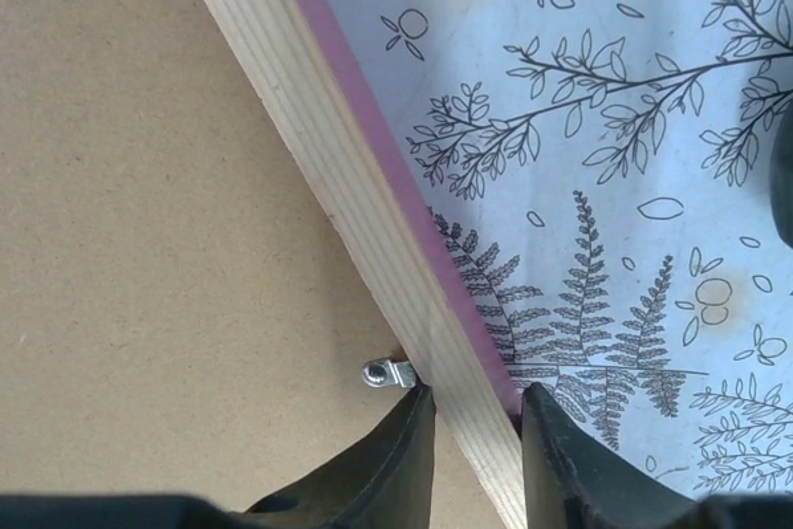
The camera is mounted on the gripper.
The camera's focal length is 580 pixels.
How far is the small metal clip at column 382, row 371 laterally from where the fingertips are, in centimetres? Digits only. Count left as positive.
2.5
